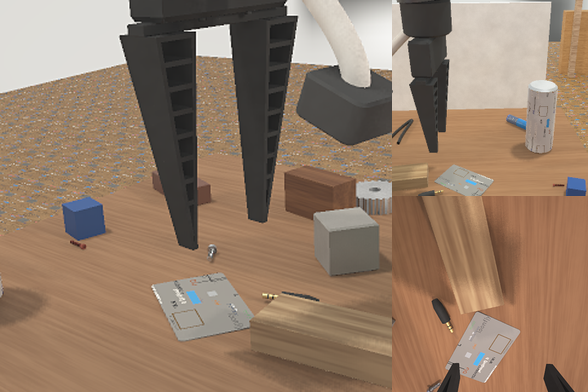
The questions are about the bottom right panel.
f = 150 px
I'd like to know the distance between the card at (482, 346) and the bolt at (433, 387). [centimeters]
8.2 cm

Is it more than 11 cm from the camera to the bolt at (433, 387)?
yes

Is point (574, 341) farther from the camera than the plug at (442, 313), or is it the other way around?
point (574, 341)

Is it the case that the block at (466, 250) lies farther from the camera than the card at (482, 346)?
no

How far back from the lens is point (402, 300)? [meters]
0.151 m

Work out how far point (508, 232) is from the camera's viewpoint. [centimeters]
13.3 cm

